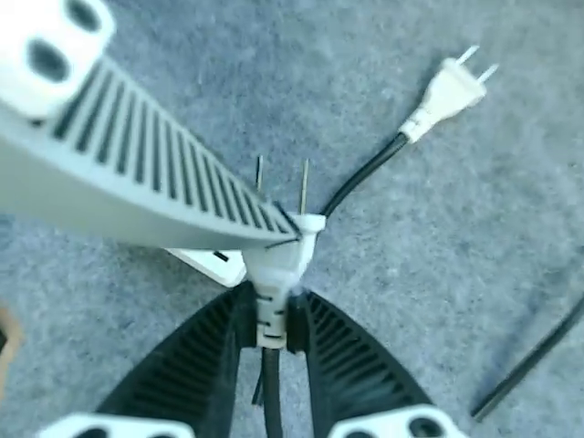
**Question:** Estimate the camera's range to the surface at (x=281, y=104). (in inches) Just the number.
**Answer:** 7.4

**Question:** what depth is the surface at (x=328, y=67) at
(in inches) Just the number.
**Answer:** 7.5

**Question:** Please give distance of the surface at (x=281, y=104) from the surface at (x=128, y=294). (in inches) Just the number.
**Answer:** 4.1

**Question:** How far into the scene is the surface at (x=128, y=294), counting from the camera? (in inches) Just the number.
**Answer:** 6.7

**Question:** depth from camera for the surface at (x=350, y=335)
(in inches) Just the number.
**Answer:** 4.0

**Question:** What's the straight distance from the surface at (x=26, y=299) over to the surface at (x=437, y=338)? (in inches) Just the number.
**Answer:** 6.7

